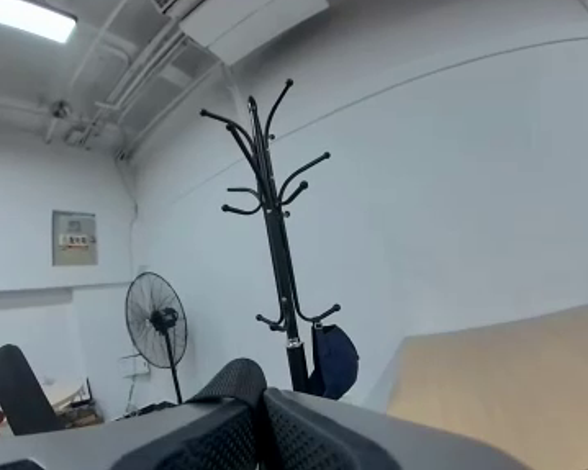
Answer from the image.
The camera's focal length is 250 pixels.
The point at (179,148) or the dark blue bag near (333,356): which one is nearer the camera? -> dark blue bag near (333,356)
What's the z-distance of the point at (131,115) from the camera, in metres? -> 2.395
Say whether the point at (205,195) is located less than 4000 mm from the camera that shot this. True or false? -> true
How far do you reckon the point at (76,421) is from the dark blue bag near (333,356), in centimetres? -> 275.5
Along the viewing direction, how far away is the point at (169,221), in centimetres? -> 243.3
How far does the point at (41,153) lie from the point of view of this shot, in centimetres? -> 197.7
